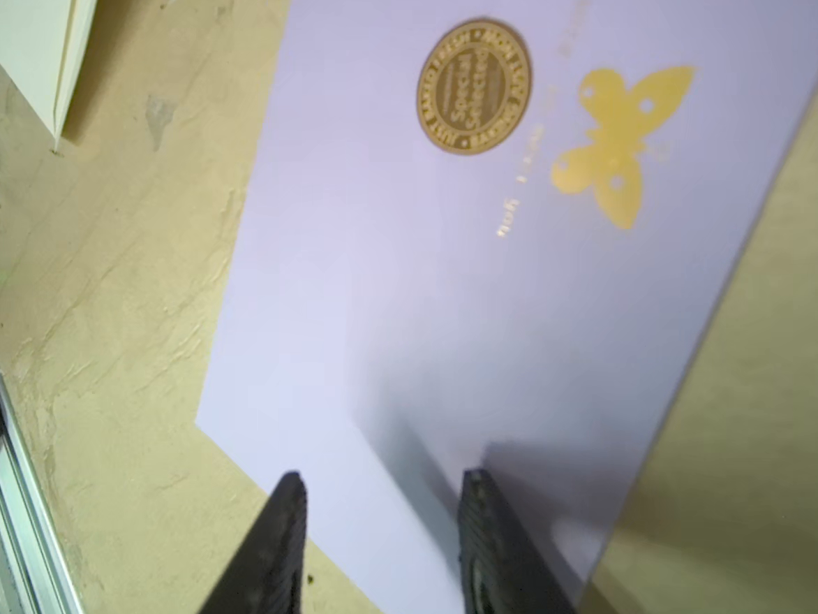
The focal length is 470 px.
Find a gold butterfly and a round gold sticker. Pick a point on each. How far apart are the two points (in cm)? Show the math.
Gold butterfly: pixel (621, 147), depth ≈ 8.2 cm
Round gold sticker: pixel (475, 86), depth ≈ 9.7 cm
Gap in the image plane ≈ 2.7 cm
Depth gap = 9.7 - 8.2 = 1.5 cm
Straight-line distance = √(gap in the image plane² + depth gap²) = √(2.7² + 1.5²) = 3.1 cm
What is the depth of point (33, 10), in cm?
20.7
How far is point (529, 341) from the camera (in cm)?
9.2
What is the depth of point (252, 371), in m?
0.14
